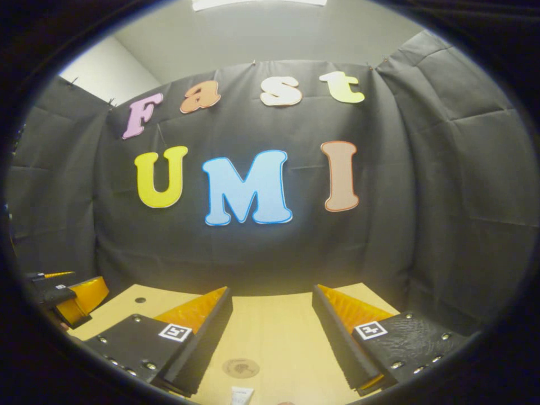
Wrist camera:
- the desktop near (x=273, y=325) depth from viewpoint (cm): 44.1
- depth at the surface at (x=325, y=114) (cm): 70.7
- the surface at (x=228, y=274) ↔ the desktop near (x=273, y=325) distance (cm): 33.6
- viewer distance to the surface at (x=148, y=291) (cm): 64.2
